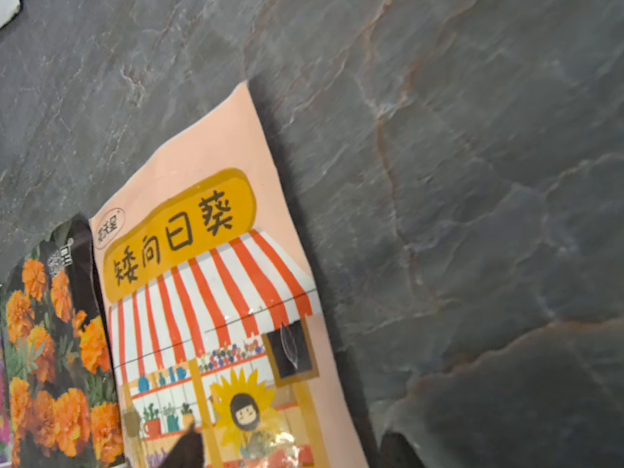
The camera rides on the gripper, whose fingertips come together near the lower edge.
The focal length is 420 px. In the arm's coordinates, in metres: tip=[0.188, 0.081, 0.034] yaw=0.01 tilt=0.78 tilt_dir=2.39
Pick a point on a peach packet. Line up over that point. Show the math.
Peach packet: pixel (223, 325)
Going straight down, the gripper lands at: (342, 423)
Gap right in the picture ≈ -0.043 m
Gap up in the picture ≈ 0.020 m
Picture right, in the arm's axes = (cos(yaw), sin(yaw)) = (cos(0.01), sin(0.01)) = (1.000, 0.010)
Picture up, in the arm's axes = (-sin(yaw), cos(yaw)) = (-0.010, 1.000)
Move = gap right × picture right + gap up × picture up = -0.043 × (1.000, 0.010) + 0.020 × (-0.010, 1.000) = (-0.043, 0.020) m
Goal = tip + move = (0.188, 0.081) + (-0.043, 0.020) = (0.145, 0.101) m
Distance to move = √((-0.043)² + 0.020²) = 0.047 m
Already lined up (within 0.02 m)? 0.047 ≥ 0.02, so no
